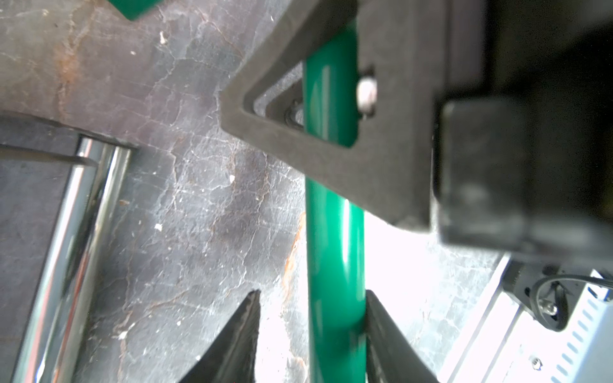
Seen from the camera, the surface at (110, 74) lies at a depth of 5.2 inches.
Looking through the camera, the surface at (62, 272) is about 4.9 inches away.
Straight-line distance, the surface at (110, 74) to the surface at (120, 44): 0.7 inches.
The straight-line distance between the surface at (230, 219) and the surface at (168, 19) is 5.0 inches.
